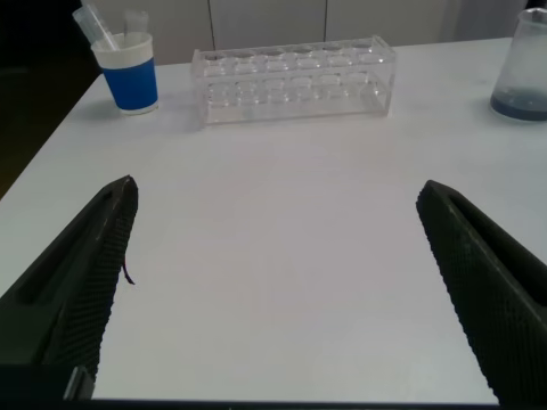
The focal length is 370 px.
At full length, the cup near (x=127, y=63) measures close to 109 millimetres.
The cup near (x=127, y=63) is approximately 68 millimetres in width.
